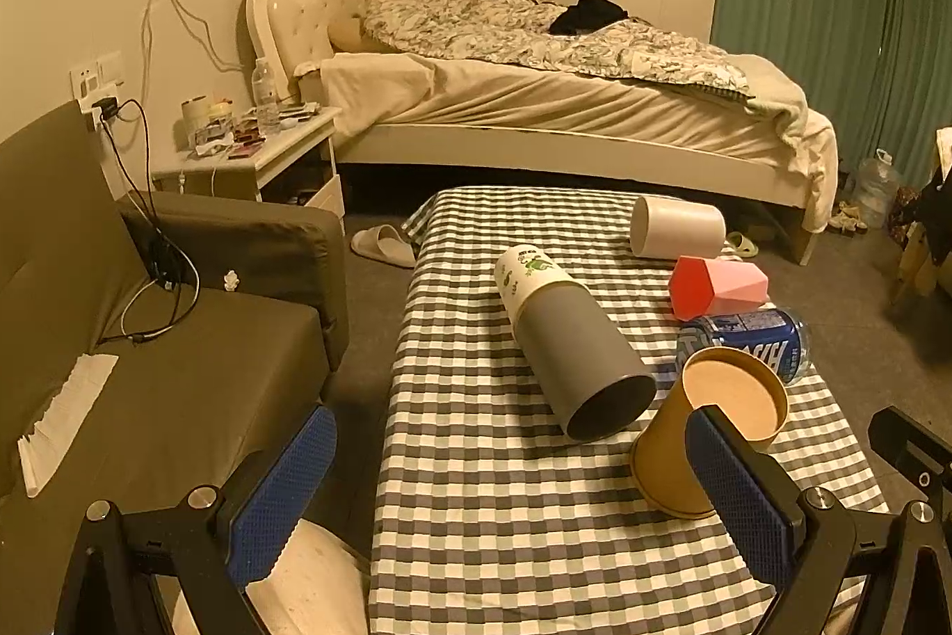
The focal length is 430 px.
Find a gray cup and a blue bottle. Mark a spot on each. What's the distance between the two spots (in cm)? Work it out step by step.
Gray cup: at (596, 385), depth ≈ 25.1 cm
Blue bottle: at (770, 335), depth ≈ 29.0 cm
Gap across the image ≈ 15.3 cm
Depth gap = 29.0 − 25.1 = 3.9 cm
Total distance = √(gap across the image² + depth gap²) = √(15.3² + 3.9²) = 15.8 cm
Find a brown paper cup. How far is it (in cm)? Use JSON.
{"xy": [727, 379], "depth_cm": 23.7}
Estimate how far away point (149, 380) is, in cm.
50.5
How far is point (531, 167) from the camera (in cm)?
133.7
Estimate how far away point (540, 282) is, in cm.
32.8
